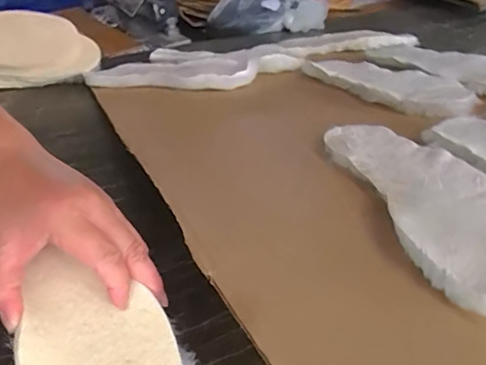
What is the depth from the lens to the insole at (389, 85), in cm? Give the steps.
Edge pixels: (303, 64), (473, 107)
Actual size parallel to the image plane ≈ 23.0 cm
Size in the image = √((473 - 303)² + (107 - 64)²) = 175 px
Focal length ≈ 450 px
Distance from the camera = focal length · actual size / size in the image = 450 · 23.0 / 175 = 59.1 cm
